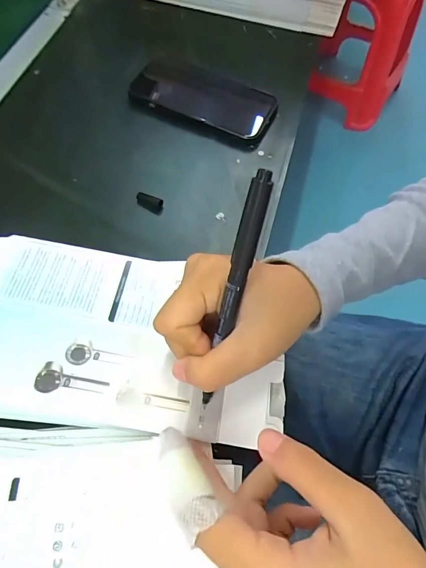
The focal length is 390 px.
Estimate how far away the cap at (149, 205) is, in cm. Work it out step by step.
Endpoints: (136, 198), (163, 209)
Actual size ≈ 2.7 cm
Size in pixels = √((163 - 136)² + (209 - 198)²) = 29 px
Distance = focal length × actual size / size in pixels = 390 × 2.7 / 29 = 36.3 cm
